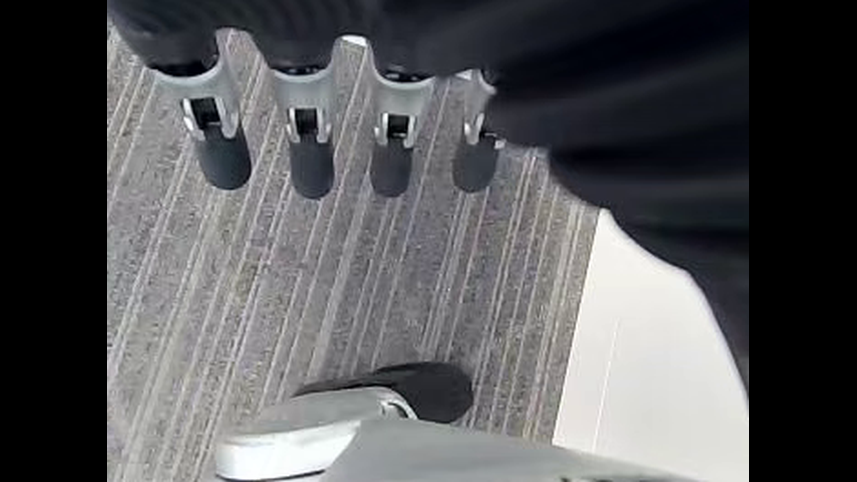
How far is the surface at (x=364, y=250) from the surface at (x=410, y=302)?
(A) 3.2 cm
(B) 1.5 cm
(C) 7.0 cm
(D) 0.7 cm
C
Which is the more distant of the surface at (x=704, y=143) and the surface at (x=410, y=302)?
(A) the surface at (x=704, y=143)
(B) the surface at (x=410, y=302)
B
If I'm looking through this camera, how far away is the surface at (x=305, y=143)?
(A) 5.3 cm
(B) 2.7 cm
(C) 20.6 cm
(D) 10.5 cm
C
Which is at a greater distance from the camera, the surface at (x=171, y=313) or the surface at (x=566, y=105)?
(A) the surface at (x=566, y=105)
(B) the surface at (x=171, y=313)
B
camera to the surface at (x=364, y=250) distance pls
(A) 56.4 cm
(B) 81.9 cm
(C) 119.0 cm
A
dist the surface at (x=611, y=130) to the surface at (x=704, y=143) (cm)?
1.0 cm
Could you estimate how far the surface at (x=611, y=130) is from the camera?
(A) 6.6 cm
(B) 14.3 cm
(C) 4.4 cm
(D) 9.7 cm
A
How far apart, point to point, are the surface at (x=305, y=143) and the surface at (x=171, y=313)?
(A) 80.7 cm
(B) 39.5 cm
B
